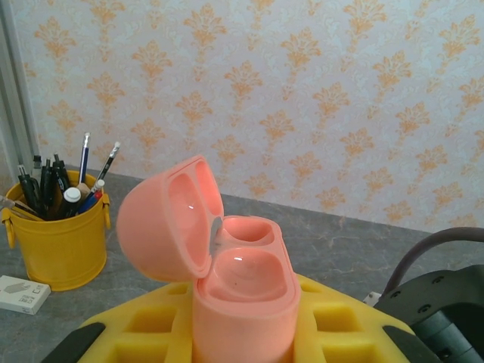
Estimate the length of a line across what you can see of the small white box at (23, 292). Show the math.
Actual size ~ 3.4 cm
Endpoints: (19, 311), (26, 280)
Size in pixels = sqrt((26 - 19)**2 + (311 - 280)**2) = 32 px
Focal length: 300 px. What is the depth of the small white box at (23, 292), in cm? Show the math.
Distance = focal length * actual size / size in pixels = 300 * 3.4 / 32 = 31.9 cm
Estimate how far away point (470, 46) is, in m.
0.42
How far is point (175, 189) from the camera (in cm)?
7.2
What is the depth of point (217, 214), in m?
0.09
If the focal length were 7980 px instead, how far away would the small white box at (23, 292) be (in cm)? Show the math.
Distance = focal length * actual size / size in pixels = 7980 * 3.4 / 32 = 847.9 cm
